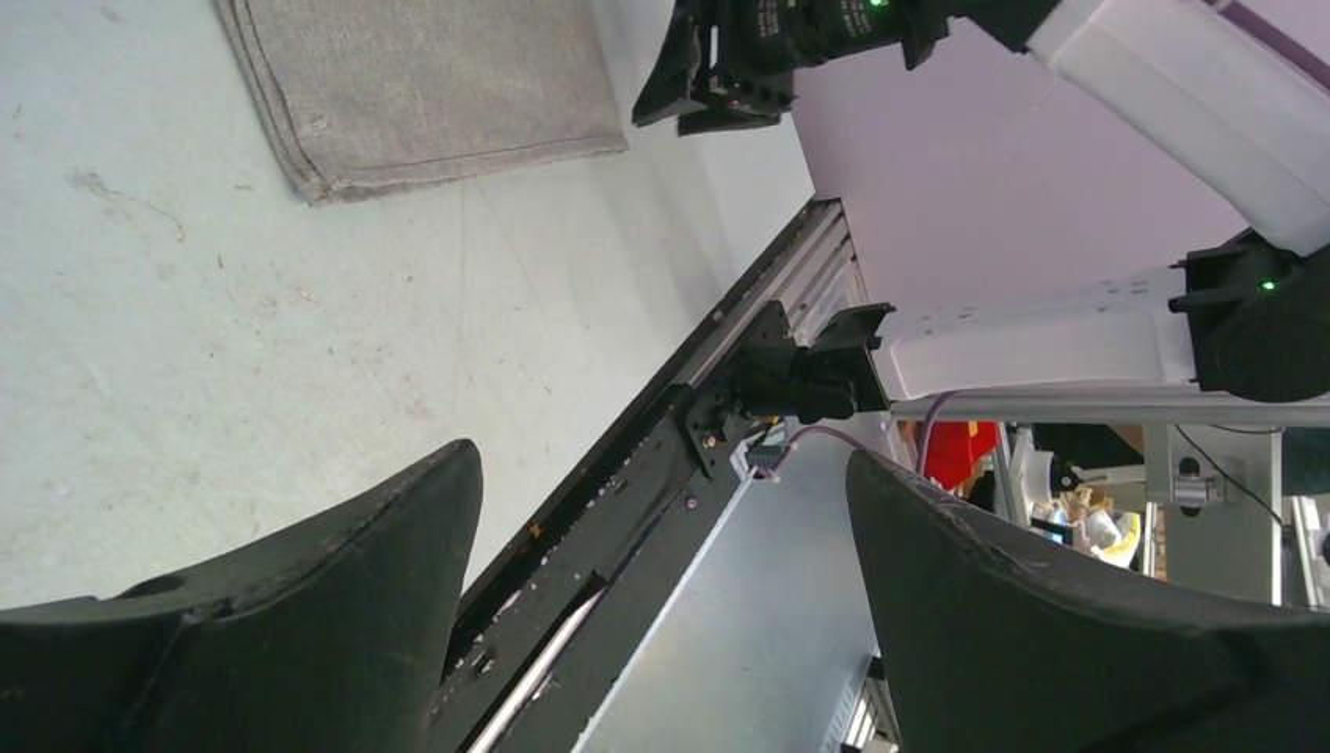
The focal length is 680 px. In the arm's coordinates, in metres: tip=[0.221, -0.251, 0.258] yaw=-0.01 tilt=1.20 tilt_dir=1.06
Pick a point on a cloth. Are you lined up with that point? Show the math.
Cloth: pixel (422, 93)
Spot straight below the gripper: (239, 445)
Gap right in the image: about 0.084 m
Gap up in the image: about 0.200 m
Image right, in the arm's axes = (cos(yaw), sin(yaw)) = (cos(-0.01), sin(-0.01)) = (1.000, -0.010)
Image up, in the arm's axes = (-sin(yaw), cos(yaw)) = (0.010, 1.000)
Move = gap right * image right + gap up * image up = 0.084 * (1.000, -0.010) + 0.200 * (0.010, 1.000) = (0.086, 0.199) m
New position = tip + move = (0.221, -0.251) + (0.086, 0.199) = (0.307, -0.052) m
Distance to move = sqrt(0.086^2 + 0.199^2) = 0.217 m
Lined up (within 0.02 m)? 0.217 >= 0.02, so no
